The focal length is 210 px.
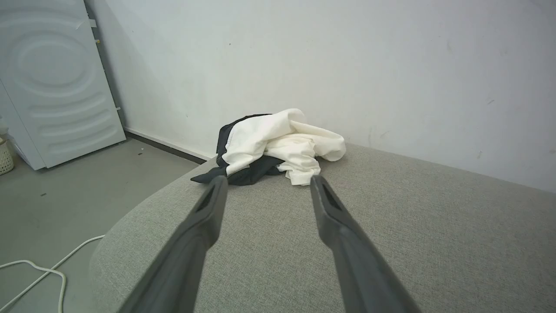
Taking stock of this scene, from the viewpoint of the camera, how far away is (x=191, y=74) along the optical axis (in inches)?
36.61

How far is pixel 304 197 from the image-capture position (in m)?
0.324

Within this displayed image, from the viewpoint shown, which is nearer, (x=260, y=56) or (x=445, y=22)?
(x=445, y=22)

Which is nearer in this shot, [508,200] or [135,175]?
[508,200]

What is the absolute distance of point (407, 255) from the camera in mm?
235

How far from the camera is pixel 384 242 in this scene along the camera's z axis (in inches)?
9.85

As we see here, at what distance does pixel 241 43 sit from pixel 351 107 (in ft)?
1.422

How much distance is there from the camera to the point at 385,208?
0.296 metres

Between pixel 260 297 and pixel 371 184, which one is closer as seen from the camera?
pixel 260 297

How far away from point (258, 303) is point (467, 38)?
62.5cm

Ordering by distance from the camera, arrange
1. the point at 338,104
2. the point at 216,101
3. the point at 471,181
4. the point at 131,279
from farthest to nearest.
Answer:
1. the point at 216,101
2. the point at 338,104
3. the point at 471,181
4. the point at 131,279

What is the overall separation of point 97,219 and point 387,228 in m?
1.066

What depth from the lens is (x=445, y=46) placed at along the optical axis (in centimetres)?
46.6

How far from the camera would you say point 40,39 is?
3.079 ft

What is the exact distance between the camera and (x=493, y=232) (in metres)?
0.256

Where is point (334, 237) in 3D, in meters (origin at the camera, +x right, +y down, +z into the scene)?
(0.020, 0.030, 0.076)

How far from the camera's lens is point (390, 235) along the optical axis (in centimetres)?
25.7

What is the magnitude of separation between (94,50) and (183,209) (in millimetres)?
1349

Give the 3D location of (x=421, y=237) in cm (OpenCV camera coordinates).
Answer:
(17.2, 10.2, 25.3)

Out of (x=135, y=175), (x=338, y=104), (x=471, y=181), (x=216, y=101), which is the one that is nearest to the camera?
(x=471, y=181)

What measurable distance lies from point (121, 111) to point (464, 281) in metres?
1.796

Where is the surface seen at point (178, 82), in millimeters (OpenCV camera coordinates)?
(-456, -324, 996)

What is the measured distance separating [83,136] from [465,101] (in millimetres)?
1711
